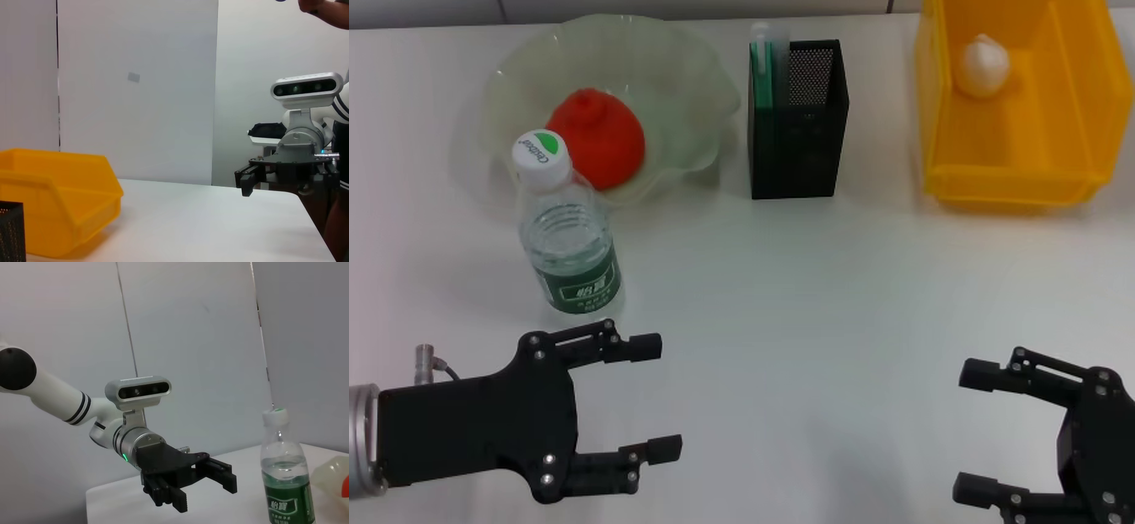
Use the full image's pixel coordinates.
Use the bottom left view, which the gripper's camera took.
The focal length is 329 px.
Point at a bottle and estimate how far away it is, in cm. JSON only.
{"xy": [284, 471], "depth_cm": 42.2}
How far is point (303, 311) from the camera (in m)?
0.84
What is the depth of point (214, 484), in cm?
71.8
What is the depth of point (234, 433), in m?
0.98
